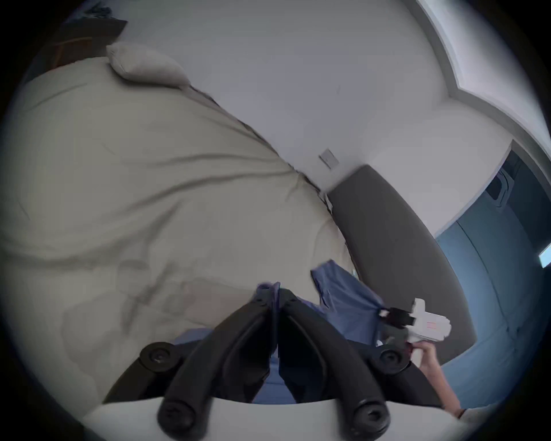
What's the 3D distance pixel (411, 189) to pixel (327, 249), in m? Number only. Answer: 0.80
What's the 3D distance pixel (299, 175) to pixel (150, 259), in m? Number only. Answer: 1.23
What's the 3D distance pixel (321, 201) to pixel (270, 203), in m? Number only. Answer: 0.85
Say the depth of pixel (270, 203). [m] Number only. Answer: 0.59
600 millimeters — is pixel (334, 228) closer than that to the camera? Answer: No
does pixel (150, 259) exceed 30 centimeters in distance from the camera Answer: No
